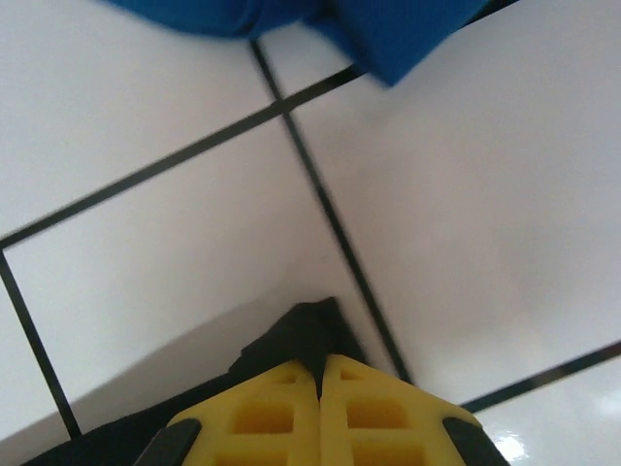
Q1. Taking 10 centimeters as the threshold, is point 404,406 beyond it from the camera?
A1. No

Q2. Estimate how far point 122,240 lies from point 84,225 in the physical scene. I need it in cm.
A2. 1.3 centimeters

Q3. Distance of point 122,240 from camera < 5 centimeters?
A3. No

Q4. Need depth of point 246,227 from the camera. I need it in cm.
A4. 11.2 centimeters

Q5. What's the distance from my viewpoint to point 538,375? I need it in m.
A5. 0.106 meters

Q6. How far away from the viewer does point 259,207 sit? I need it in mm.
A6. 112 millimeters

